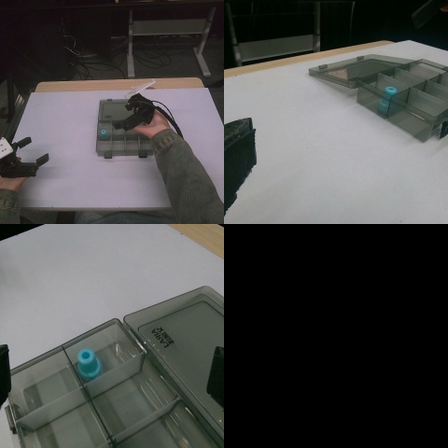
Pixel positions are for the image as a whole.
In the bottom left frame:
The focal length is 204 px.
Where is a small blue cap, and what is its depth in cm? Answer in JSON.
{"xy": [89, 363], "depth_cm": 19.5}
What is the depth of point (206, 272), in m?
0.291
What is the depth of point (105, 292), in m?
0.297
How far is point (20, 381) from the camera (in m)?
0.210
